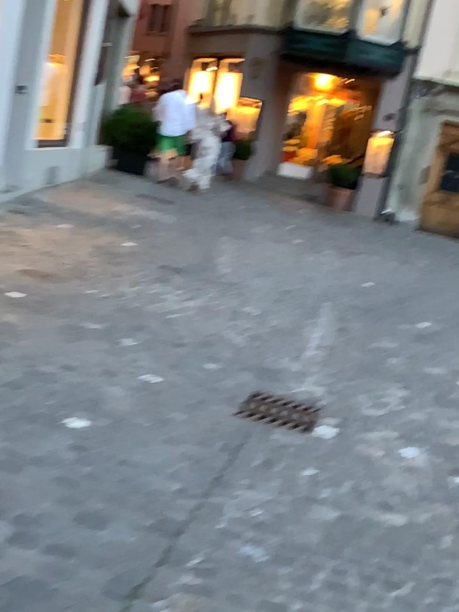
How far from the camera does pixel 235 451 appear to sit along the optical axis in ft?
11.3

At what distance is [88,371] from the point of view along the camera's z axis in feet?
13.1

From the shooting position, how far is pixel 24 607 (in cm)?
212

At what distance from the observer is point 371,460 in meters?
3.64

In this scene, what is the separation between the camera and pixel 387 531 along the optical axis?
2.93 metres

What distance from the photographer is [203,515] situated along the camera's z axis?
9.27ft

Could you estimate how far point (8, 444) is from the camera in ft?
9.93

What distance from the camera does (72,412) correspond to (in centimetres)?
345

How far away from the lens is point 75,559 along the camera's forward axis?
238 centimetres
